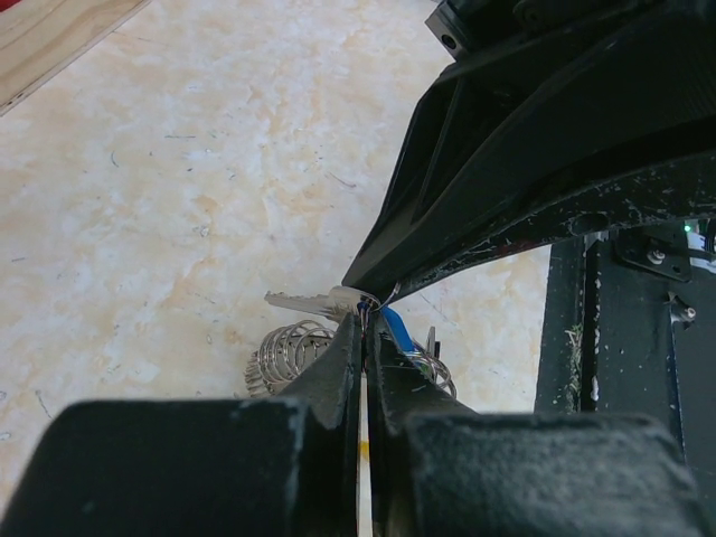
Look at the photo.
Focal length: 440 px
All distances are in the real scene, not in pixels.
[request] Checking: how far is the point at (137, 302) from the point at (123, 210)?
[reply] 7.9 centimetres.
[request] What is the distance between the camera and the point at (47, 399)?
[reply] 24.7 centimetres.
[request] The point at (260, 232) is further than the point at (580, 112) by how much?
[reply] 24.2 centimetres.
